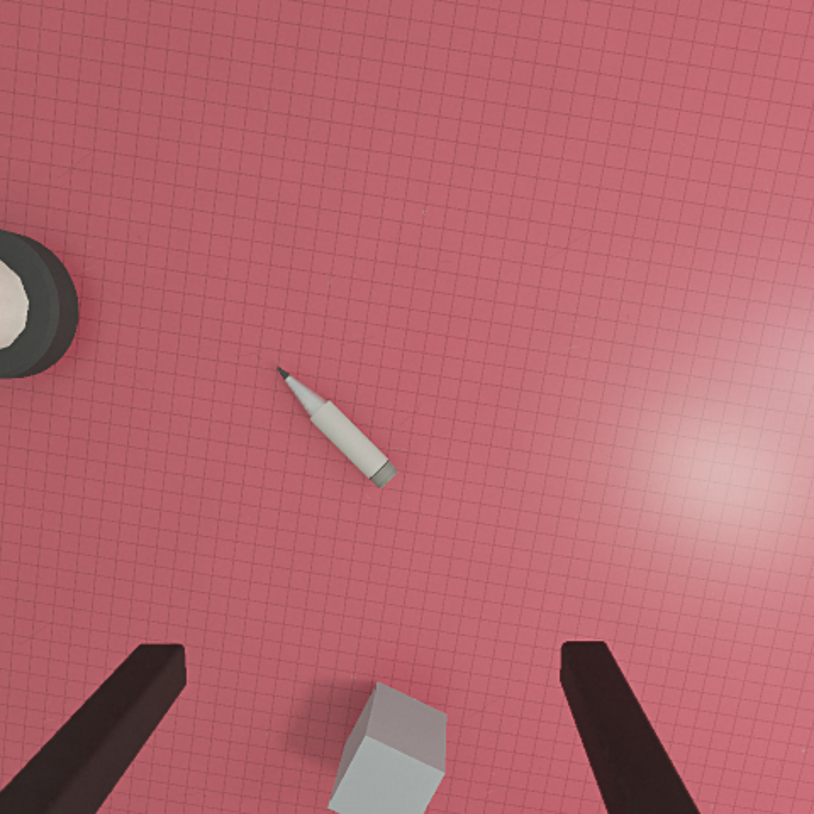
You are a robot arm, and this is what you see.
move needed by the fingertips to reach the spot at pixel (477, 158), gripper frame
I need it in centimetres.
Answer:
3.7cm right, 15.9cm up and 25.4cm forward
Project the fingertip-to-cube vector onto the approach axis: how long is it in centimetres?
Answer:
19.5cm
How far is the marker displaced sideways from the gripper fingers in centimetres?
Answer:
4.4cm left
Right or left: which way to slide the gripper toward the spot at pixel (155, 613)?
Answer:
left
From the gripper's perspective, how far above or below its aim is the cube in centimetres?
Answer:
18.3cm down
In gripper-forward terms, how far away is the marker from the tips in centimetres?
Answer:
23.6cm
